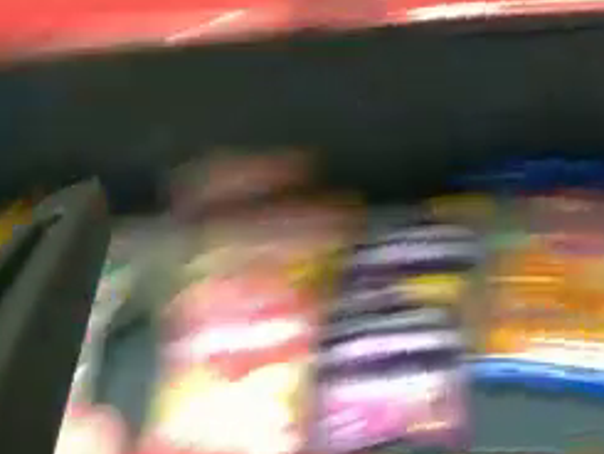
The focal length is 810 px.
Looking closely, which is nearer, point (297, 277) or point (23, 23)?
point (23, 23)

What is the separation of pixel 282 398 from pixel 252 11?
1.204 ft

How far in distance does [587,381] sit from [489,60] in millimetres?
275

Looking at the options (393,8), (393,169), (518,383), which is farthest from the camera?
(393,169)

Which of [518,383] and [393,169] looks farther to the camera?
[393,169]

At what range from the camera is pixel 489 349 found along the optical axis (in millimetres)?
596

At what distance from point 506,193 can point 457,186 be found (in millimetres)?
55

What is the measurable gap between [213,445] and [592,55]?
1.424 ft

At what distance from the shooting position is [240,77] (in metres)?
0.719

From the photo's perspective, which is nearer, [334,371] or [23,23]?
[23,23]

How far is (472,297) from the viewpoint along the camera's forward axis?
2.104 feet

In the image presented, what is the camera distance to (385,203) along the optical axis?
2.448 ft

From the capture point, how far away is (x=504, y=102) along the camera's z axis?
27.20 inches

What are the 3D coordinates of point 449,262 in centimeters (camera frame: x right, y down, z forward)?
(12.7, 3.1, 67.3)

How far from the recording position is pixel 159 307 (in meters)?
0.719

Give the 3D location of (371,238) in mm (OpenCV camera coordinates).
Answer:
(64, 11, 720)

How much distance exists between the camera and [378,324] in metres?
0.647

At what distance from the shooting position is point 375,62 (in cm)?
68.0

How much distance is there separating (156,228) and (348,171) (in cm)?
19.2

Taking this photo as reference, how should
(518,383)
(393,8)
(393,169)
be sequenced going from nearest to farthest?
(393,8), (518,383), (393,169)

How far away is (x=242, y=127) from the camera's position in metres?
0.761

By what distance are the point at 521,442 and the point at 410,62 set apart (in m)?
0.323

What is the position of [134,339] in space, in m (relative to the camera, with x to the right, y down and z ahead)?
(-0.143, 0.098, 0.702)
